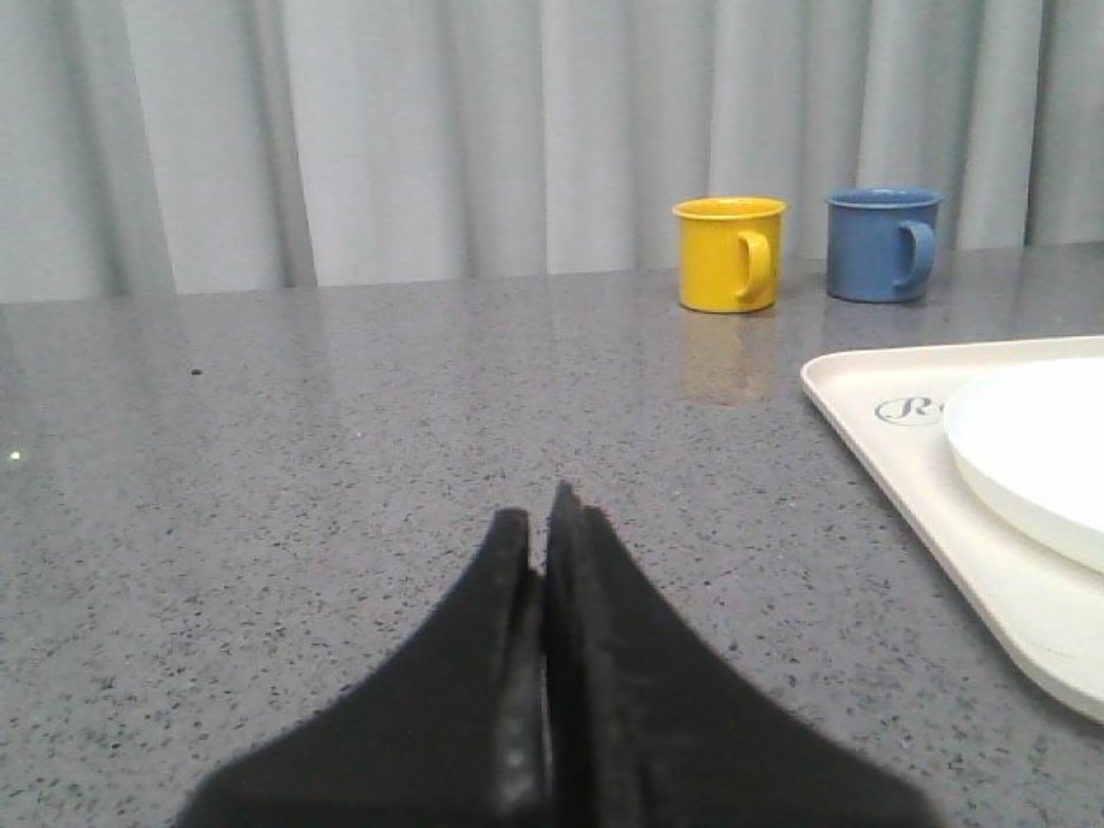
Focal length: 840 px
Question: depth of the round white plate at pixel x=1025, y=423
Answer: 14.5 inches or so.

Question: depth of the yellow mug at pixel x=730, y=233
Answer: 22.0 inches or so.

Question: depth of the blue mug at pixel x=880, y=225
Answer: 22.0 inches or so.

